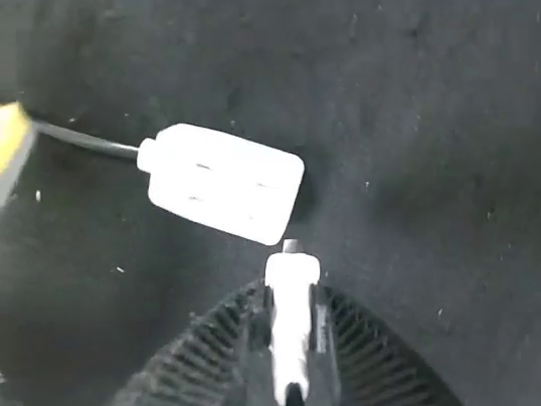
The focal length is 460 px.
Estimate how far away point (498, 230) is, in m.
0.172
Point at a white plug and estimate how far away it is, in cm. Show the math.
Location: (233, 185)
Edges: (138, 155), (293, 204)
Apparent span = sqrt((293 - 138)**2 + (204 - 155)**2) = 163 px
True span ~ 5.8 cm
Depth = focal length * true span / apparent span = 460 * 5.8 / 163 = 16.4 cm
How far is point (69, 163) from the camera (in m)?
0.174
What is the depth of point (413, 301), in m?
0.186
